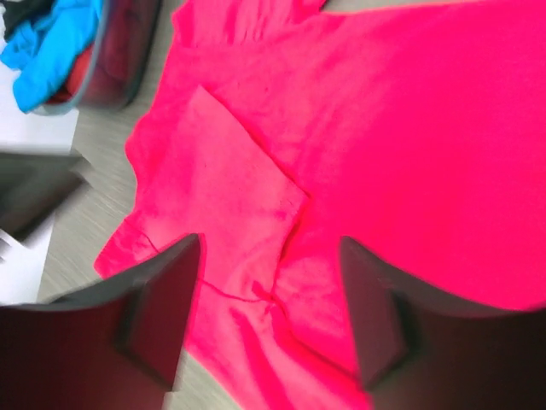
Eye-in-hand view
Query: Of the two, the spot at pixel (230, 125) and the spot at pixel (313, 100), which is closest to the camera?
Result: Checking the spot at pixel (230, 125) against the spot at pixel (313, 100), the one with less depth is the spot at pixel (313, 100).
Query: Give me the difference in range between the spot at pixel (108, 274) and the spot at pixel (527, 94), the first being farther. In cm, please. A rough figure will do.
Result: The range offset of the spot at pixel (108, 274) beyond the spot at pixel (527, 94) is 21 cm.
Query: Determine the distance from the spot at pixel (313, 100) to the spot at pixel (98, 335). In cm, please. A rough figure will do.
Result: Measured in 3D, the distance from the spot at pixel (313, 100) to the spot at pixel (98, 335) is 24 cm.
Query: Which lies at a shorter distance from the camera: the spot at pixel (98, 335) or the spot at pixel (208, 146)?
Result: Checking the spot at pixel (98, 335) against the spot at pixel (208, 146), the one with less depth is the spot at pixel (98, 335).
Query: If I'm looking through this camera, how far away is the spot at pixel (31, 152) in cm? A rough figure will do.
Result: The distance from the camera to the spot at pixel (31, 152) is 24 cm.
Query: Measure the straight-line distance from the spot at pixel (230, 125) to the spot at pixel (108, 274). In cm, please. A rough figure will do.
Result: Between the spot at pixel (230, 125) and the spot at pixel (108, 274), the distance is 23 cm.
